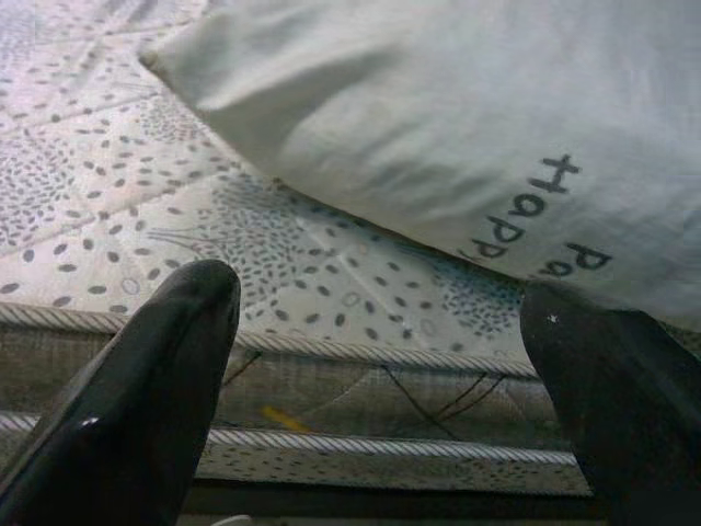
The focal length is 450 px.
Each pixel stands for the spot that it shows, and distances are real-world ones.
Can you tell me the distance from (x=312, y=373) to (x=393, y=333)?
52 millimetres

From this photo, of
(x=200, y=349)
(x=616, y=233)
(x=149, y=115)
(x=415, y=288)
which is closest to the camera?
(x=200, y=349)

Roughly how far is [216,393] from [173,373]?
0.076 feet

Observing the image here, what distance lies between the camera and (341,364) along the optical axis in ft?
0.81

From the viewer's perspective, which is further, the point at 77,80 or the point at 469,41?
the point at 77,80

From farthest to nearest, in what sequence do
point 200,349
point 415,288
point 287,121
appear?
point 415,288 > point 287,121 > point 200,349

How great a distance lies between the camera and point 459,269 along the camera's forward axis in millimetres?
307

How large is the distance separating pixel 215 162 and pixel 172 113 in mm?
66

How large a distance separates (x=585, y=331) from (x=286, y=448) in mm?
243

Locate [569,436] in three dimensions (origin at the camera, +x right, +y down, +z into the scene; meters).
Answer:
(0.039, 0.032, 0.083)

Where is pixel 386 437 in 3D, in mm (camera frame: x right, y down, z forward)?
(17, 107, 278)

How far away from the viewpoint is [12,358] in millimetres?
227

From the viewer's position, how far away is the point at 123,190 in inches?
11.24

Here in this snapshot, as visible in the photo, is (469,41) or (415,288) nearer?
(469,41)

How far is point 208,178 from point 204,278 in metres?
0.24

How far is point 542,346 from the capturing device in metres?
0.09

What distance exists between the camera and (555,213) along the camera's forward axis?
0.22 metres

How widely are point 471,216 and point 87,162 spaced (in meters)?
0.25

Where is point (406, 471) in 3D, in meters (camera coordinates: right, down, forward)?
(0.038, 0.162, 0.350)

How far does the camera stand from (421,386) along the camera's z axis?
0.843 feet

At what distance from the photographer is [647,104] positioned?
208 mm

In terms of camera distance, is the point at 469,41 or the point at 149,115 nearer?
the point at 469,41

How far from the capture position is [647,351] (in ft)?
0.22
